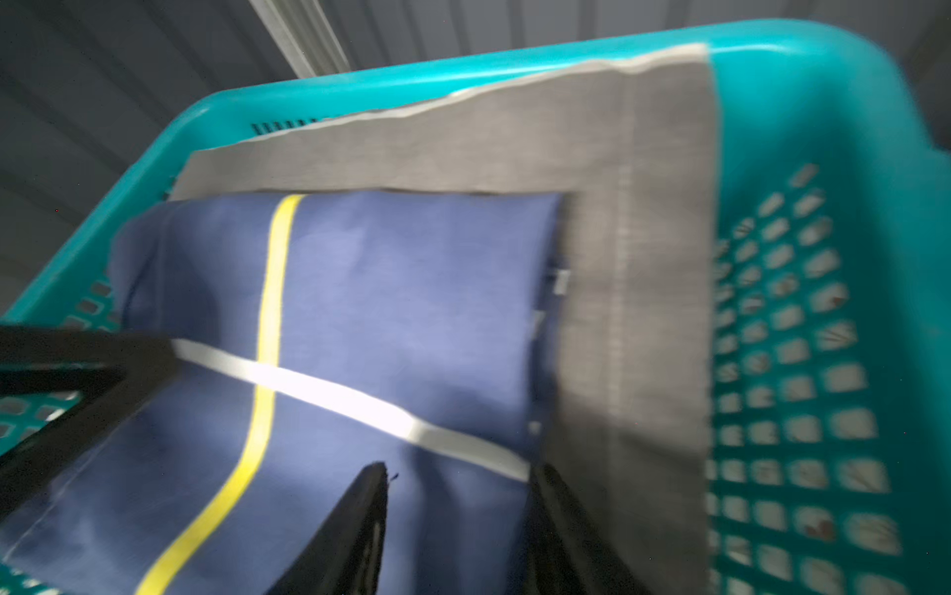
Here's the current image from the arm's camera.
Q: pointing at the grey cloth at (609, 133): required horizontal and vertical move
A: right 47 millimetres / up 83 millimetres
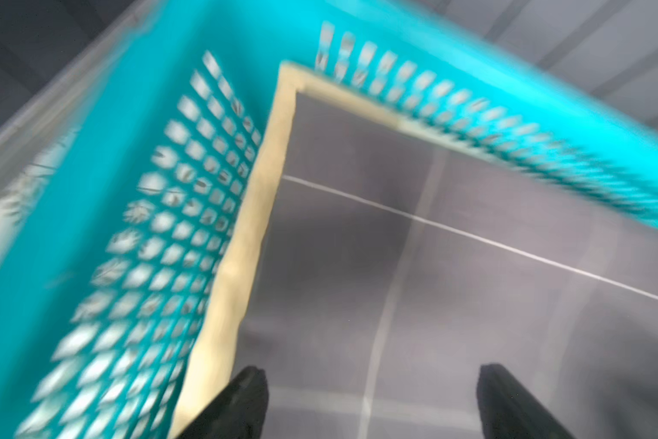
Q: pointing at the teal basket at (75, 340): required horizontal and vertical move
A: left 95 millimetres / up 12 millimetres
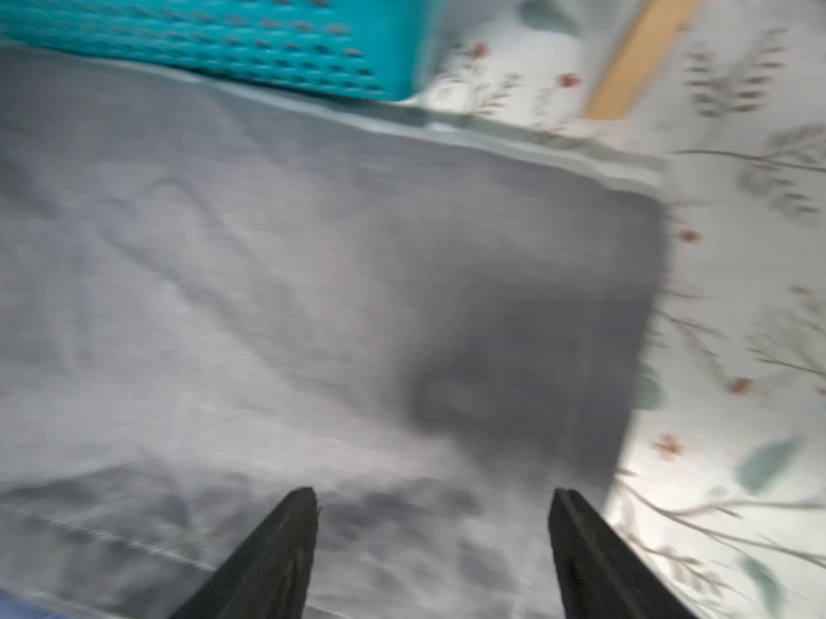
Q: pointing at the grey cloth at (259, 299): required horizontal and vertical move
A: left 80 millimetres / up 22 millimetres
